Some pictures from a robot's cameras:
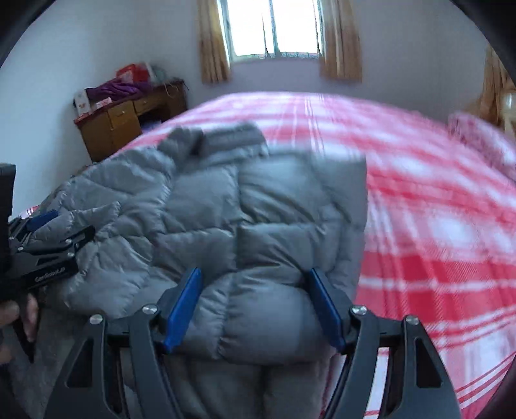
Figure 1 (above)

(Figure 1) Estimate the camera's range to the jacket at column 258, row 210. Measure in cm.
Around 14.0 centimeters
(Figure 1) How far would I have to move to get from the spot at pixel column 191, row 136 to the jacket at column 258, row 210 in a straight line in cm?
Around 24.6 centimeters
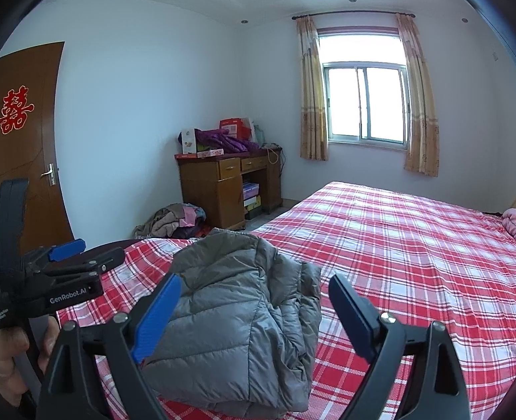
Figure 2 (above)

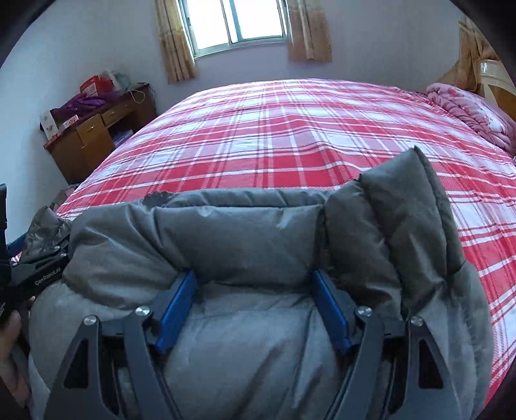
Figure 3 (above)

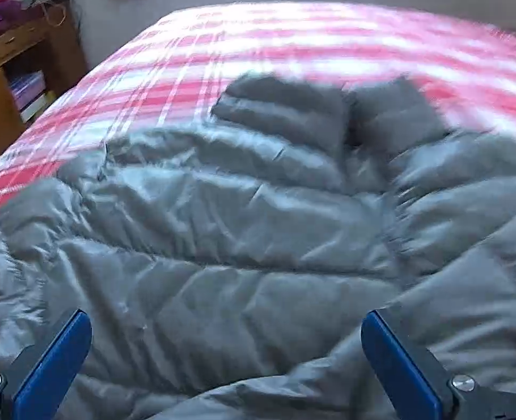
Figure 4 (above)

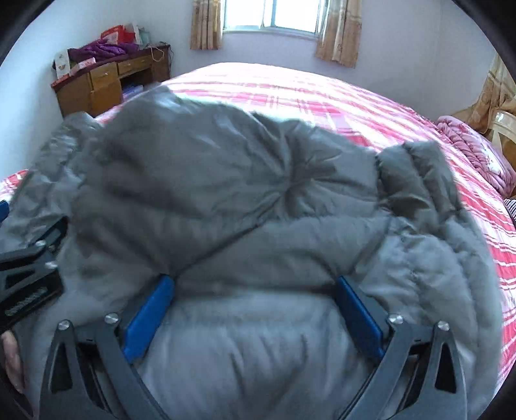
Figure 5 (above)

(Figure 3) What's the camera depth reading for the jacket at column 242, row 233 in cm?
Around 11.3 centimeters
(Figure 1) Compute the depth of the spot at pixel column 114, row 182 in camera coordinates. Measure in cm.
Around 24.6 centimeters
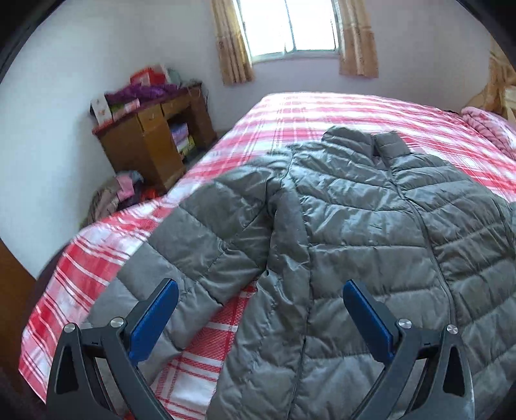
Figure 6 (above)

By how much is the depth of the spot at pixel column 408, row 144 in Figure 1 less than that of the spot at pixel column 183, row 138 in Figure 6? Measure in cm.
132.8 centimeters
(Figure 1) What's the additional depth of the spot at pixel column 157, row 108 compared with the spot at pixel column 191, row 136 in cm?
Around 136.7 centimeters
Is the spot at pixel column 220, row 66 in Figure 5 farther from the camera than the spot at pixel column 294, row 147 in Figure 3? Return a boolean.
True
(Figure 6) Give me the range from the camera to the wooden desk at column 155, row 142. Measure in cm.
Around 127.8 centimeters
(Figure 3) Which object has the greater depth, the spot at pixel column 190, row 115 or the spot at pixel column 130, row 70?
The spot at pixel column 130, row 70
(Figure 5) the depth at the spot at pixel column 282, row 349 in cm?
Around 7.2 centimeters
